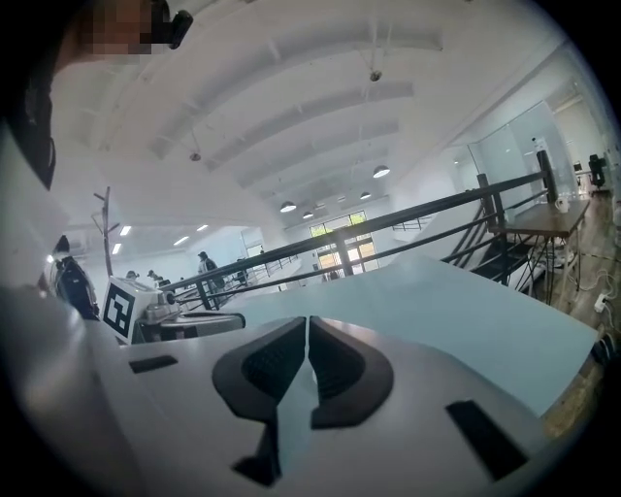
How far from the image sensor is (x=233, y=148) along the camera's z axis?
3.062 meters

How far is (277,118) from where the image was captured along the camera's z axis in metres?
2.662

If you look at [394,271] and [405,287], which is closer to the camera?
[405,287]

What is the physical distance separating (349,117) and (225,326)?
455.9 cm

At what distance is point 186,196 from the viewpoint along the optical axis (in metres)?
2.791

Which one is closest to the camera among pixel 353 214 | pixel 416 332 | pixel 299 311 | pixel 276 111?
pixel 416 332

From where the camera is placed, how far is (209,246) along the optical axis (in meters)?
6.160

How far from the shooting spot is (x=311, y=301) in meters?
0.660

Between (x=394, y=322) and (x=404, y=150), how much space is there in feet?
17.965

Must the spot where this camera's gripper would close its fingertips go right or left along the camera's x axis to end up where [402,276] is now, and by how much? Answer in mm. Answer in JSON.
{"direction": "right", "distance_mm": 412}

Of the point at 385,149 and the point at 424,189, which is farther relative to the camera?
the point at 385,149

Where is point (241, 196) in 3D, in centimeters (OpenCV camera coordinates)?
(-247.1, -175.2, 476.7)

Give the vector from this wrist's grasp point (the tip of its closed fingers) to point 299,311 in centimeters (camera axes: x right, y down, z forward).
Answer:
(-4.2, 22.6, 48.8)

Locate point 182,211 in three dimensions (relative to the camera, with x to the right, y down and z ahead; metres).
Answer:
(-3.006, -0.819, 2.749)

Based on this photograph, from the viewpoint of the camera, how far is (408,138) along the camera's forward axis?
323.4 cm

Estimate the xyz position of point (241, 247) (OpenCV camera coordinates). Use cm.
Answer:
(-302.9, 4.8, 601.2)

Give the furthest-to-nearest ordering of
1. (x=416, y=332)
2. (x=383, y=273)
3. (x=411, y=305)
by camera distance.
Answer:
1. (x=383, y=273)
2. (x=411, y=305)
3. (x=416, y=332)

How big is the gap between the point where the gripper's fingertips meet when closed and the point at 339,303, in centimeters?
50.2

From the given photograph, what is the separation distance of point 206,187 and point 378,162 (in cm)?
611.6

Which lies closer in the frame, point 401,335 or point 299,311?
point 401,335

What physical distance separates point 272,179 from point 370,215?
4.553 meters

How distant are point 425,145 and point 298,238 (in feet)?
19.877

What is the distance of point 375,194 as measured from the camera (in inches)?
246.29

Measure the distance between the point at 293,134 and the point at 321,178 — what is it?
7.963ft

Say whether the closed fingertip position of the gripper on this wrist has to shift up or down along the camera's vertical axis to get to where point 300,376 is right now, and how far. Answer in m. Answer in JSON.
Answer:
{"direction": "down", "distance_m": 0.233}

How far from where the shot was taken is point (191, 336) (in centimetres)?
12.0

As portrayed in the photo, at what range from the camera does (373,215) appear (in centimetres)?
644.6
